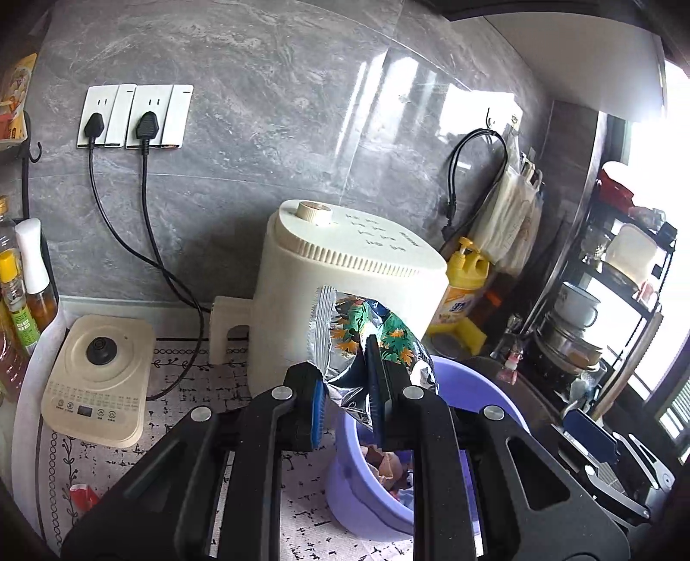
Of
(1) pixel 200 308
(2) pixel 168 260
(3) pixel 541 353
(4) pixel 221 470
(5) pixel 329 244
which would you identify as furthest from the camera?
(3) pixel 541 353

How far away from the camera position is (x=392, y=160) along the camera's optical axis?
422 mm

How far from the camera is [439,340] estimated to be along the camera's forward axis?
0.582 m

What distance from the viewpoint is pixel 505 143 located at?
0.492 metres

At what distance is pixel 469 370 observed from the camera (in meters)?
0.260

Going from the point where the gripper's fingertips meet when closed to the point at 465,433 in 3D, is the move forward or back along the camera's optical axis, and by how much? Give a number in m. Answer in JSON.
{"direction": "back", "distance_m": 0.067}

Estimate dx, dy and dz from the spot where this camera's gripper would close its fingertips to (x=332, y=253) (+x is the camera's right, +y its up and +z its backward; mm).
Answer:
(-9, 53, -79)

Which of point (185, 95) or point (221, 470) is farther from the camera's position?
point (185, 95)

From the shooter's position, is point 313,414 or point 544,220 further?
point 544,220

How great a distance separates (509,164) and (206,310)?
69.0 centimetres

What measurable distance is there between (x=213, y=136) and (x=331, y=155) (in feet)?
0.591

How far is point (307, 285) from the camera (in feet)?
0.709

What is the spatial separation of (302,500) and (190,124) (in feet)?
1.597

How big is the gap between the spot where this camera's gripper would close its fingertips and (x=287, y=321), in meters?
0.118

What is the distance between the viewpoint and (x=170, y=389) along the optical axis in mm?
276

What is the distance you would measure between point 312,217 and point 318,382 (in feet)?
0.663

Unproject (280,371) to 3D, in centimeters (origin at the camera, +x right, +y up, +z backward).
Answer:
(-6.7, -10.0, -26.2)

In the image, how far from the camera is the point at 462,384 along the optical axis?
261 mm

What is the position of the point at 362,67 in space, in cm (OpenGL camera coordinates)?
(2.8, 32.0, -31.5)

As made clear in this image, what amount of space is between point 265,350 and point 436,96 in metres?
0.494

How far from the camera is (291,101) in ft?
1.012

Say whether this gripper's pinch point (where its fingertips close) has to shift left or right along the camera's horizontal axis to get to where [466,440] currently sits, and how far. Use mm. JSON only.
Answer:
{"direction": "right", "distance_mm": 37}

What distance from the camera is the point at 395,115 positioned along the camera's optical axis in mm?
378

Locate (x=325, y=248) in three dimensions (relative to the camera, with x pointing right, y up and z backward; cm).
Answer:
(-1.5, 2.2, -20.9)

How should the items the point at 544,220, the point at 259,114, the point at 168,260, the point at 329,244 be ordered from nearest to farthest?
1. the point at 329,244
2. the point at 259,114
3. the point at 168,260
4. the point at 544,220

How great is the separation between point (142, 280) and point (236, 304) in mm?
191

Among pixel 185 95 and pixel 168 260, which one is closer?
pixel 185 95
